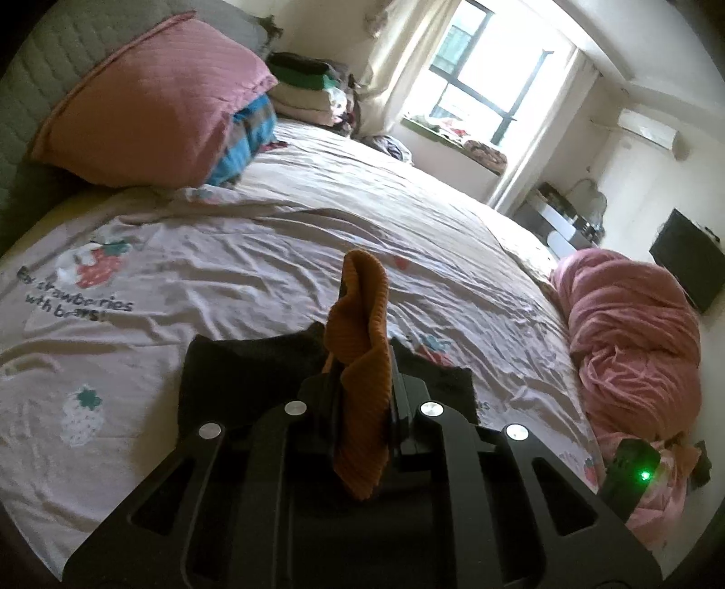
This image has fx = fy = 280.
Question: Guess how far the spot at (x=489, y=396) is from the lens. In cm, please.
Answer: Close to 45.0 centimetres.

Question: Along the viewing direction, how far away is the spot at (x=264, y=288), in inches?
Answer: The depth is 16.4 inches.

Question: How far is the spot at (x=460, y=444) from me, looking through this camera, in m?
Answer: I'd estimate 0.065 metres.

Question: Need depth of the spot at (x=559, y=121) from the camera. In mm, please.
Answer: Close to 1906 millimetres.

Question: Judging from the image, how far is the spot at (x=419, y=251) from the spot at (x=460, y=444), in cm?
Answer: Best guess: 67.6 centimetres.

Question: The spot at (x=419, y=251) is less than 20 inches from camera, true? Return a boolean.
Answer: false

